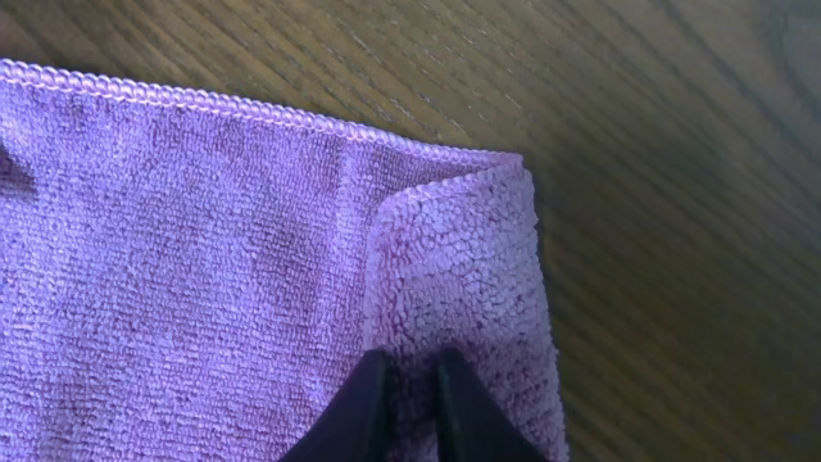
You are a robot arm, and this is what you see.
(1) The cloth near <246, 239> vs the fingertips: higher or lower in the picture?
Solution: Higher.
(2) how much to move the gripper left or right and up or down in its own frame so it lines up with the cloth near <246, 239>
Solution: Left 44 millimeters / up 21 millimeters.
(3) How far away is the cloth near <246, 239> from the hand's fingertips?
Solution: 57 millimeters.
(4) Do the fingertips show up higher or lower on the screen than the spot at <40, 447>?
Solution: Higher.
